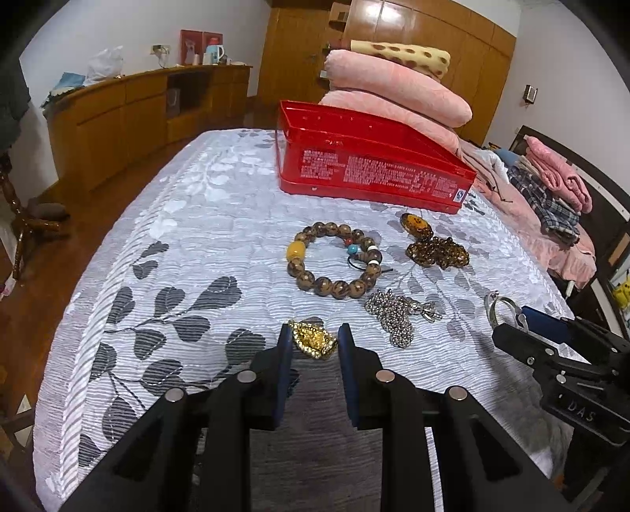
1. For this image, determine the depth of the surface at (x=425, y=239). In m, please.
0.215 metres
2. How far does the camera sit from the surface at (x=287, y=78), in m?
2.883 metres
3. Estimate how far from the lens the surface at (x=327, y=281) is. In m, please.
0.149 metres
